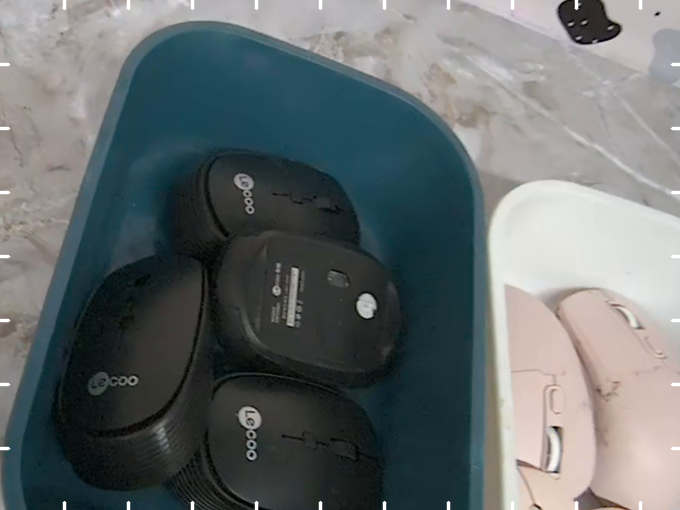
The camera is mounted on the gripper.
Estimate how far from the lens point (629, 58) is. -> about 59.9 centimeters
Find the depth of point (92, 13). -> about 37.4 centimeters
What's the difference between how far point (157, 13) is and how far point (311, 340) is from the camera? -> about 11.3 centimeters
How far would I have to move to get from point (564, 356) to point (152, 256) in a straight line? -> about 19.2 centimeters
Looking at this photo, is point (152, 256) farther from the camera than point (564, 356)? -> no
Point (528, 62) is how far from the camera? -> about 52.0 centimeters
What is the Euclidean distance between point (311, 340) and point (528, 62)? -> about 30.5 centimeters
